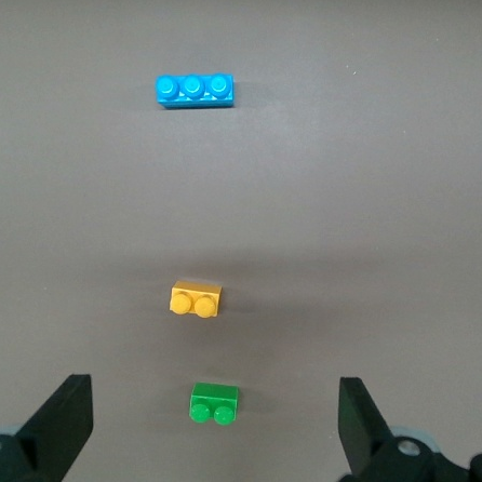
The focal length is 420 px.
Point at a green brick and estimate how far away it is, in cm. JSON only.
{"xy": [215, 402], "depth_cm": 56.4}
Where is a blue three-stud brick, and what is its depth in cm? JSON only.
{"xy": [195, 90], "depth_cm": 51.0}
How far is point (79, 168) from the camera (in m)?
0.564
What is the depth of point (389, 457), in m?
0.104
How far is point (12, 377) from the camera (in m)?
0.602
